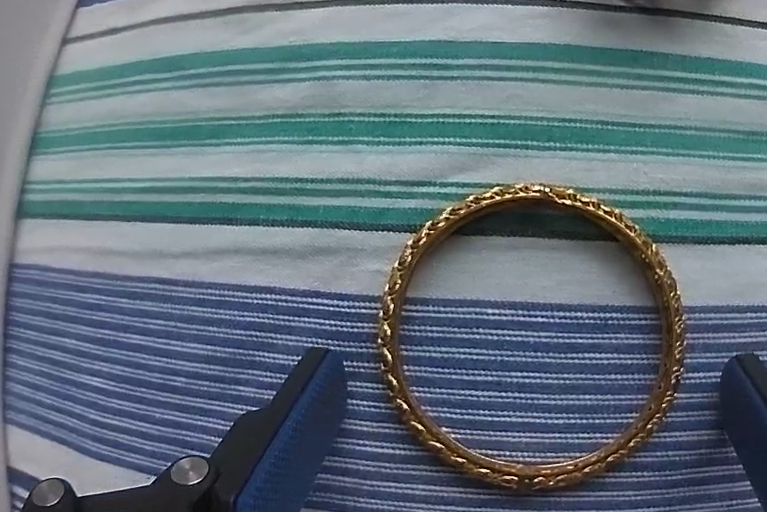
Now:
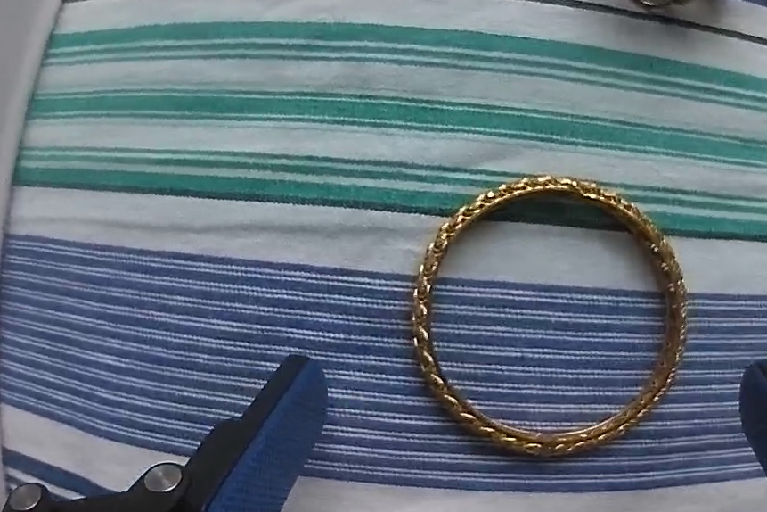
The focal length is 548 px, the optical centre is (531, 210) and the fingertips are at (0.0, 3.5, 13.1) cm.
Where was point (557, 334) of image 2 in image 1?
[538, 356]
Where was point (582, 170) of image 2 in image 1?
[559, 177]
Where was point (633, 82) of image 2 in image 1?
[617, 79]
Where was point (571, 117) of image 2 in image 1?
[548, 120]
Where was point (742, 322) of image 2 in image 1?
[753, 337]
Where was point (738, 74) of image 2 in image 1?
[737, 62]
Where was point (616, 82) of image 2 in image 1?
[597, 80]
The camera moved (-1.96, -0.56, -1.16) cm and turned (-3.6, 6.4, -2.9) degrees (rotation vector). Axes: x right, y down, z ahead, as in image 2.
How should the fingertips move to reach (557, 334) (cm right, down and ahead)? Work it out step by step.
Same point in image 1: (538, 356)
Lens distortion: small
Without the rotation = (538, 356) rotated by (3.6, -6.4, 2.9) degrees = (470, 319)
Shift in x = 470 - 557 = -87 px
Pixels from centre = 470 - 531 = -61 px
Depth = (focal length * move right - pixels from centre * move ahead) / shift = (548 * (-1.96) - (-61) * (-1.16)) / (-87) = (-1074.08 - 70.76) / (-87) = -1144.84 / (-87) = 13.2 cm
Right of the camera = (x - centre x) * depth / focal length = (557 - 531) * 13.2 / 548 = 0.6 cm
Down from the camera = (y - centre y) * depth / focal length = (334 - 210) * 13.2 / 548 = 3.0 cm
From the fingertips = (right, down, depth) - fingertips = (0.6, 3.0, 13.2) - (0.0, 3.5, 13.1) = (0.6, -0.5, 0.1) cm
Between the fingers? yes
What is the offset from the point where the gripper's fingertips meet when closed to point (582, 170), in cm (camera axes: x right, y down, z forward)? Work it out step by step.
Same point in image 1: (559, 177)
Lens distortion: small
Without the rotation = (559, 177) rotated by (3.6, -6.4, 2.9) degrees = (500, 142)
Shift in x = 500 - 582 = -82 px
Pixels from centre = 500 - 531 = -31 px
Depth = (focal length * move right - pixels from centre * move ahead) / shift = (548 * (-1.96) - (-31) * (-1.16)) / (-82) = (-1074.08 - 35.96) / (-82) = -1110.04 / (-82) = 13.5 cm
Right of the camera = (x - centre x) * depth / focal length = (582 - 531) * 13.5 / 548 = 1.3 cm
Down from the camera = (y - centre y) * depth / focal length = (170 - 210) * 13.5 / 548 = -1.0 cm
From the fingertips = (right, down, depth) - fingertips = (1.3, -1.0, 13.5) - (0.0, 3.5, 13.1) = (1.3, -4.5, 0.4) cm
Between the fingers? no
